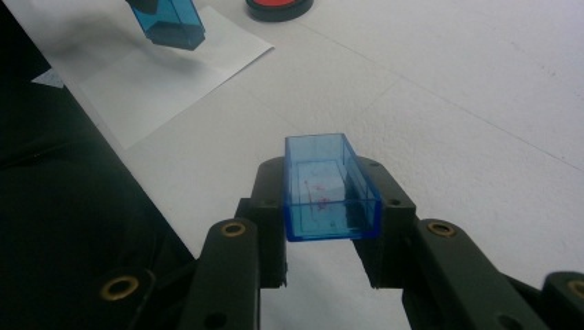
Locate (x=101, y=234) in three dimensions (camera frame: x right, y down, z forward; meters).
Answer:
(-0.136, 0.050, 0.212)

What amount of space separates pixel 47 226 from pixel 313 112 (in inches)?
8.19

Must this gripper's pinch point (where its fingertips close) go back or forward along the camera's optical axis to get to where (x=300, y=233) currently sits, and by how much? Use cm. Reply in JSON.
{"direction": "back", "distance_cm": 3.5}

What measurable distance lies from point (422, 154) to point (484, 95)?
0.237 feet

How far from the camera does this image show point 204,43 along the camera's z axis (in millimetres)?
287

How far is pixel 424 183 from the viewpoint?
0.610ft

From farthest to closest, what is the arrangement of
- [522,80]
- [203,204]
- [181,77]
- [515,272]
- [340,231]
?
1. [181,77]
2. [522,80]
3. [203,204]
4. [515,272]
5. [340,231]

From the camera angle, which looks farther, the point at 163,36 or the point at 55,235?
the point at 163,36

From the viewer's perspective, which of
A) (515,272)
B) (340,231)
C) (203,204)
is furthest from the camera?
(203,204)

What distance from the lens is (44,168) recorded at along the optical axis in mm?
244

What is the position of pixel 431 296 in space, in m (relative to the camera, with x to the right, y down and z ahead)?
(0.029, 0.027, 0.061)

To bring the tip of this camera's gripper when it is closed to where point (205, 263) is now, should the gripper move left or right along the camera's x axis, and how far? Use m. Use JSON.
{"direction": "left", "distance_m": 0.026}

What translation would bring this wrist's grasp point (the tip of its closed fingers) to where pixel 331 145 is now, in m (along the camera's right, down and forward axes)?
(0.008, -0.015, 0.017)

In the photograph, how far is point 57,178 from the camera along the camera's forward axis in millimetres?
237

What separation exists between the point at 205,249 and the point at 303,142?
77 millimetres

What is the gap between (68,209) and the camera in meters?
0.22

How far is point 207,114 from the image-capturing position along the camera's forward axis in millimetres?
238

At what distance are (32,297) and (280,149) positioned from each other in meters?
0.18

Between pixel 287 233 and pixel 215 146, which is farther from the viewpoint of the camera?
pixel 215 146

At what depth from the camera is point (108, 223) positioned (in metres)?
0.22

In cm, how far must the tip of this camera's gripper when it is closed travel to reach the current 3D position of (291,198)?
3.2

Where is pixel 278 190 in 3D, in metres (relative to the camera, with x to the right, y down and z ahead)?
(-0.004, 0.008, 0.087)

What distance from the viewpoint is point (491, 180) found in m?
0.18

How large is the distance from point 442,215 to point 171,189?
0.572 feet

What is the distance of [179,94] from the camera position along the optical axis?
25.4cm

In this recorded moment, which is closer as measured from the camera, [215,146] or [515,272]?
[515,272]
